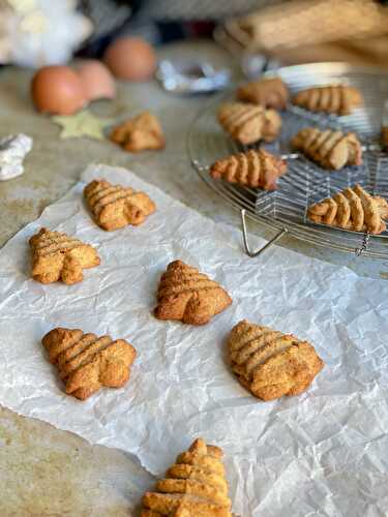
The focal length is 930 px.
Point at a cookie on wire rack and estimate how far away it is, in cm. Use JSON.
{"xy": [329, 147], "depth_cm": 76.1}
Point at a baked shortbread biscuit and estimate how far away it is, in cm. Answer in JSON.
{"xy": [88, 360], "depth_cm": 62.4}
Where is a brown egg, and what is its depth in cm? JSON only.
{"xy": [57, 90], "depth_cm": 84.1}
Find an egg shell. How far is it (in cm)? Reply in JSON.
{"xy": [130, 59], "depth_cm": 91.6}
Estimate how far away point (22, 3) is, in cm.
85.6
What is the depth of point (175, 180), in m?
0.79
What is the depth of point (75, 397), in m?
0.62
